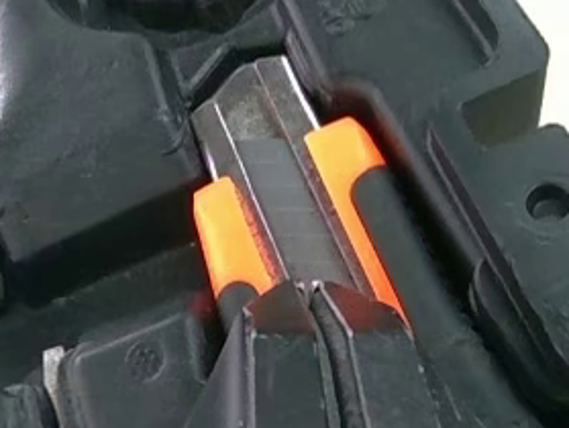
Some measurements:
**Question:** Does the camera see the utility knife at pixel <278, 178> at a greater distance than the spot at pixel <531, 422>? Return a boolean.
**Answer:** True

**Question:** Give me the depth of the spot at pixel <286, 76>. Measure in cm.
**Answer:** 12.7

**Question:** The spot at pixel <366, 223> is how far from the camera (cm)?
**Answer:** 10.6

